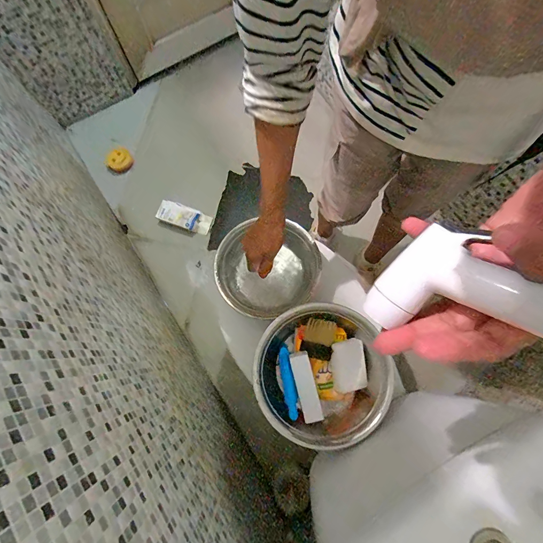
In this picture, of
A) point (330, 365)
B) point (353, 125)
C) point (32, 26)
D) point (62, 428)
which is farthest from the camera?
point (32, 26)

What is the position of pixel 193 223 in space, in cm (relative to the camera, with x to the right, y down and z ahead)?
(-30.7, -18.8, 126.0)

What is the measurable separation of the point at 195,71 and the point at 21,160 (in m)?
0.89

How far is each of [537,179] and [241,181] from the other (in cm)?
118.4

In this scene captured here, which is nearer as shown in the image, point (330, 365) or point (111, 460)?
point (111, 460)

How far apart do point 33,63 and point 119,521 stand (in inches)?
52.01

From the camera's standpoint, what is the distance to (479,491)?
1.226 feet

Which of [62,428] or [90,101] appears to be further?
[90,101]

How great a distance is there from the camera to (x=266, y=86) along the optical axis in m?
0.39

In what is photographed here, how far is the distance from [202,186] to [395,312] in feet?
4.72

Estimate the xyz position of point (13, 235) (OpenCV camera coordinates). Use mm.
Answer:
(-395, -54, 487)

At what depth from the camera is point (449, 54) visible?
31.7 centimetres

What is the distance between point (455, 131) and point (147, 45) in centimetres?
130.6

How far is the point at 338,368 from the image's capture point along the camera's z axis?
678mm

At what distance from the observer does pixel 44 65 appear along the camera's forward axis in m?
1.07

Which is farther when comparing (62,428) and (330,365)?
(330,365)

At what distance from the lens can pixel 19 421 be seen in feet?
0.98

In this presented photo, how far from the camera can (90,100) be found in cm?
130.7

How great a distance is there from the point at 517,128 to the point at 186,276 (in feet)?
3.47

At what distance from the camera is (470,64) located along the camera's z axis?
316mm

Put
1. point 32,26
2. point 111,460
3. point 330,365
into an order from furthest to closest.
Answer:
point 32,26
point 330,365
point 111,460

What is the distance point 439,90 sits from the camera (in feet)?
1.34

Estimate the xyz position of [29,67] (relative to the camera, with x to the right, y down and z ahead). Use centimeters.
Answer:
(-79.2, -66.6, 104.5)
